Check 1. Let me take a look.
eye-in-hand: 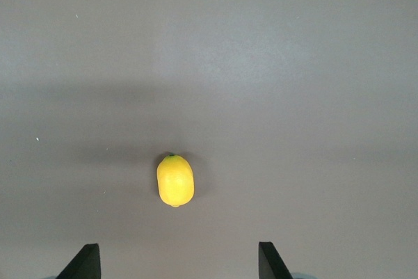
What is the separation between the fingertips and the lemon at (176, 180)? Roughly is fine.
27 cm
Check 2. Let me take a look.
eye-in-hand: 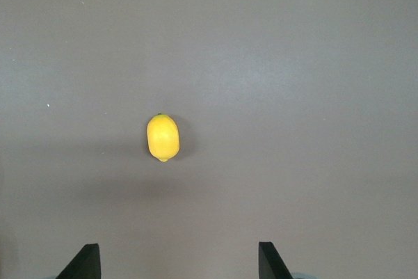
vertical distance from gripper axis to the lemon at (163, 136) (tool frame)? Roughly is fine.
up: 4 cm
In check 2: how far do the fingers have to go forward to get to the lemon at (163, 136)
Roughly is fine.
34 cm
